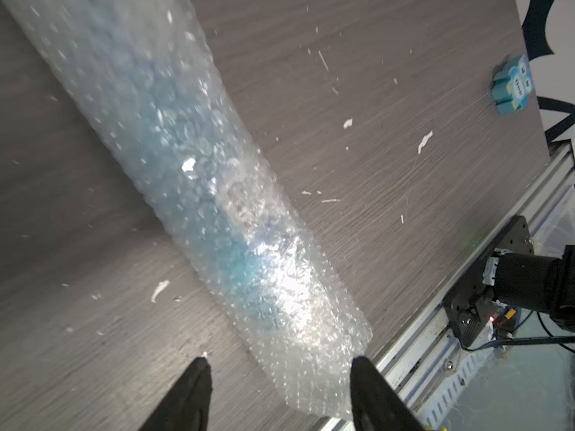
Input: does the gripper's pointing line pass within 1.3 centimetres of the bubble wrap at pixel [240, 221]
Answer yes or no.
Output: no
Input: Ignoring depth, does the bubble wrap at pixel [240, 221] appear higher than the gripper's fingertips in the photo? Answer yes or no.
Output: Yes.
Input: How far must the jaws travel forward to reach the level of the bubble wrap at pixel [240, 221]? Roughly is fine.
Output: Approx. 7 centimetres.
